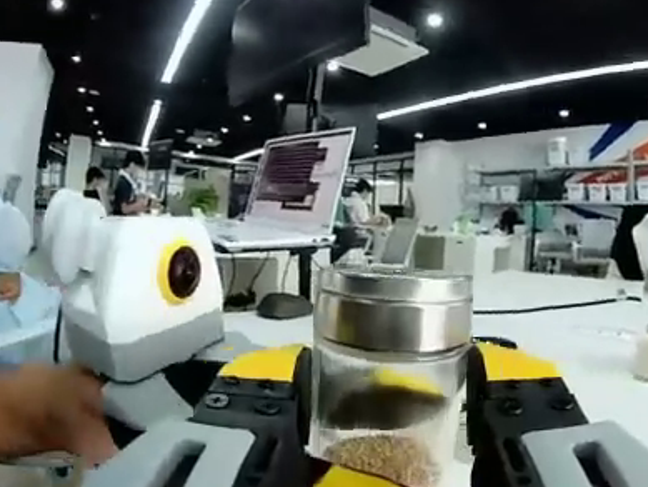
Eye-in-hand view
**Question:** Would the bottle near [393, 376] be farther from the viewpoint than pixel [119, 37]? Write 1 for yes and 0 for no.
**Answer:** 0

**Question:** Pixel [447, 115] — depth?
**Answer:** 5.08 m

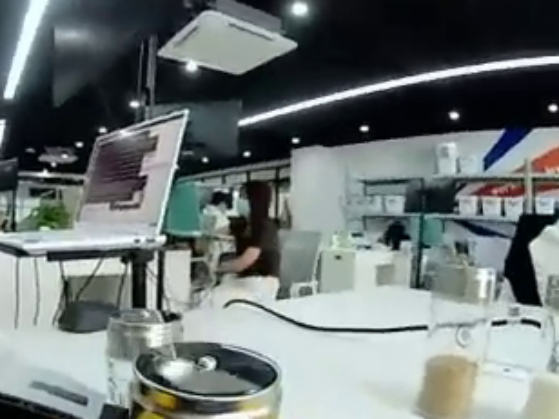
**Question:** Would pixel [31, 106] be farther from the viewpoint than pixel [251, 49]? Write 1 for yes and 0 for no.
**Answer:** 1

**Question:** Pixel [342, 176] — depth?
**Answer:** 5.79 m

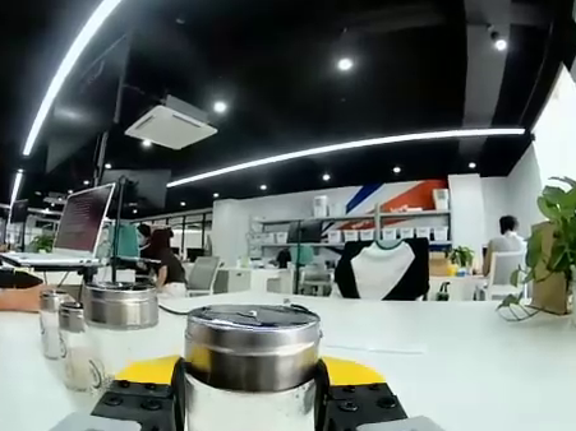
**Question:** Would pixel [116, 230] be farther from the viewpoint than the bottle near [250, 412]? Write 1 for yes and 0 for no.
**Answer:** 1

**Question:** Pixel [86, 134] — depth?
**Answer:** 0.64 m

